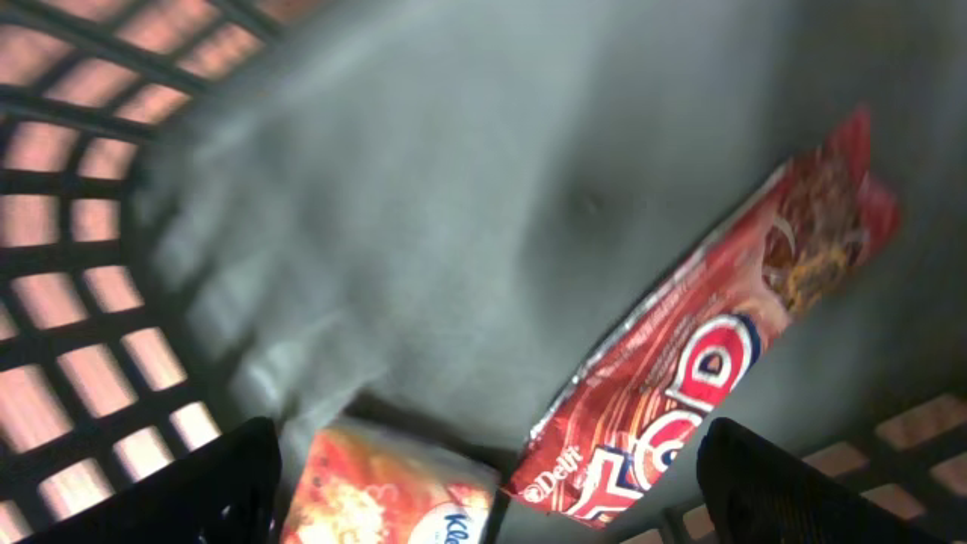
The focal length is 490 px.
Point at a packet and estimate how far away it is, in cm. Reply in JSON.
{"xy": [818, 219], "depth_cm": 15.6}
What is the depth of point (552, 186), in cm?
19.3
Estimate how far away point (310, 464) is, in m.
0.190
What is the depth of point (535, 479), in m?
0.171
